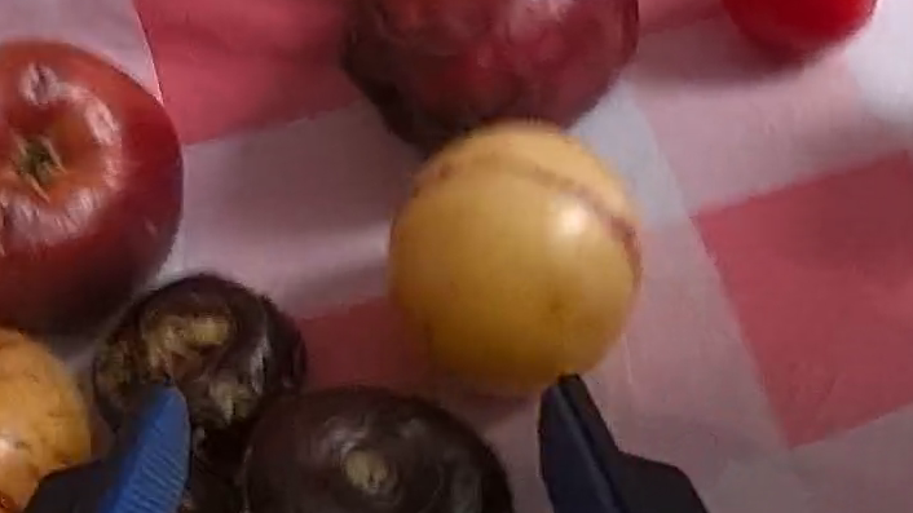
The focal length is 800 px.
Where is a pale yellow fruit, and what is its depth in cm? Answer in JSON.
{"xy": [514, 261], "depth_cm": 11.5}
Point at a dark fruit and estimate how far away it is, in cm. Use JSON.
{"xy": [376, 505], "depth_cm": 11.1}
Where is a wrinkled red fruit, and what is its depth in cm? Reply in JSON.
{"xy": [493, 23], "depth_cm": 14.3}
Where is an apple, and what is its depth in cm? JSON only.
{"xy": [45, 185], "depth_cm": 14.4}
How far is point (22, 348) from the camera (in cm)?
13.7
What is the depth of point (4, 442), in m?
0.123
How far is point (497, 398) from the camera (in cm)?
14.1
